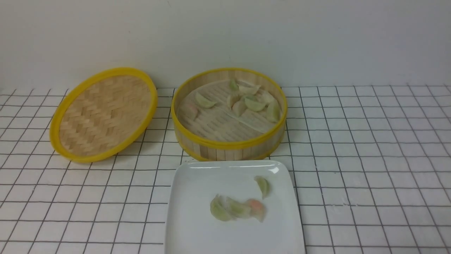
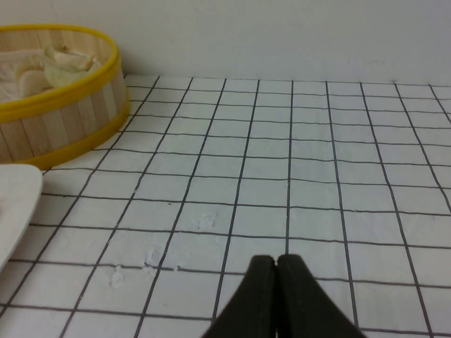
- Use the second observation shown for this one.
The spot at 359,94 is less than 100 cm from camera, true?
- yes
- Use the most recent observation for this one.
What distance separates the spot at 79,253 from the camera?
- Close to 34.2 cm.
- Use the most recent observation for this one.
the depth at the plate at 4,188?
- Estimated at 39.5 cm.
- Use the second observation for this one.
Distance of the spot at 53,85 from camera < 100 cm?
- yes
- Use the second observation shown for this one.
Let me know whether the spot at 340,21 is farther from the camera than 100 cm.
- no
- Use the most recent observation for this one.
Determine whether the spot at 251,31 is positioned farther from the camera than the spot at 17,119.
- yes
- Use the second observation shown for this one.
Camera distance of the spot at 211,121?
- 51.1 cm or so.
